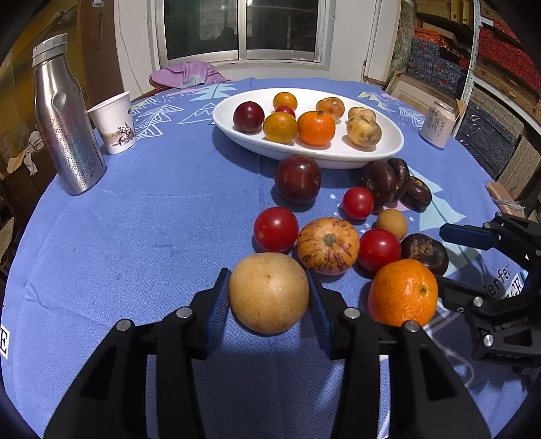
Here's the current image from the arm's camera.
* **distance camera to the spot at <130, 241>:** 145 millimeters
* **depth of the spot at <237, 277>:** 104 millimeters
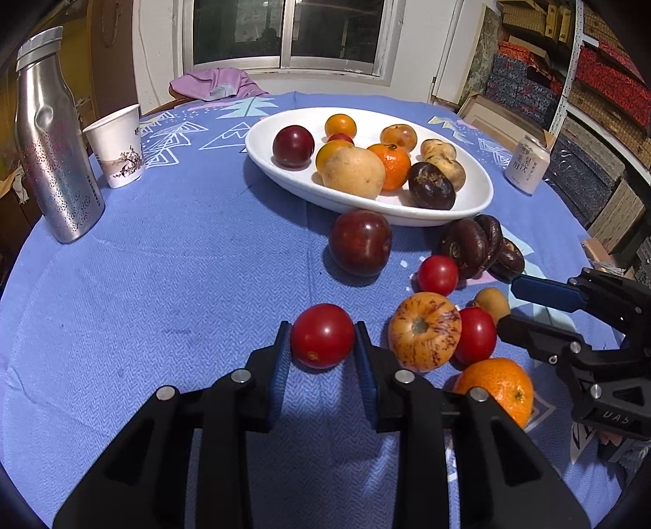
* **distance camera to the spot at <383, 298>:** 150 millimeters
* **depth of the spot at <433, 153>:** 200 millimeters
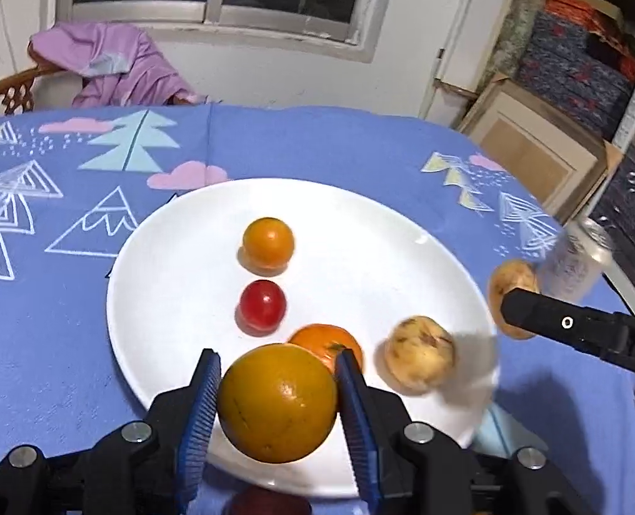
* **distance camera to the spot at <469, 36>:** 1267 millimeters
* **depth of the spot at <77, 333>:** 204 millimeters
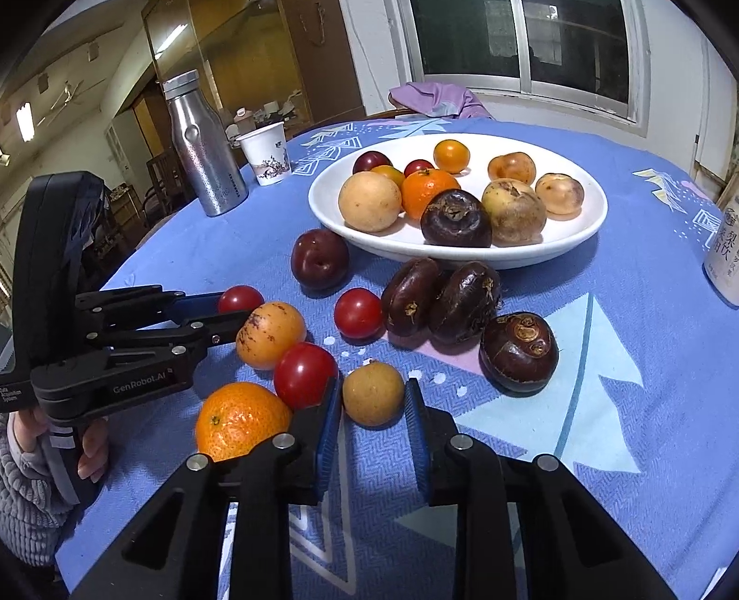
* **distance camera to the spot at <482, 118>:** 441 millimeters
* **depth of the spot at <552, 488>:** 51 millimeters
